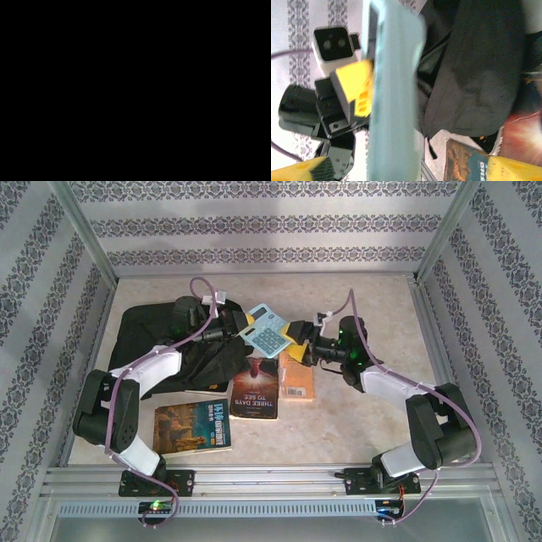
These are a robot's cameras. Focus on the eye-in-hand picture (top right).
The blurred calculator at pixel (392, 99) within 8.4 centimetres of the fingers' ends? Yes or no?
yes
